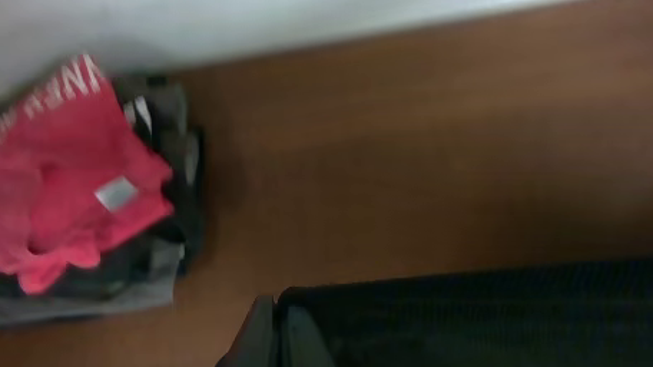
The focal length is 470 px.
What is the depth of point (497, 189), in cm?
53.8
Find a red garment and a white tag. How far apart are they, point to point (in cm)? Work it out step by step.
Red garment: pixel (46, 211), depth ≈ 44.9 cm
White tag: pixel (116, 192), depth ≈ 47.2 cm
Difference in the image plane ≈ 6.2 cm
Depth difference = 47.2 − 44.9 = 2.3 cm
Total distance = √(difference in the image plane² + depth difference²) = √(6.2² + 2.3²) = 6.6 cm
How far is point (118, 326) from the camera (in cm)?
53.2
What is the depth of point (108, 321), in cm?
53.6
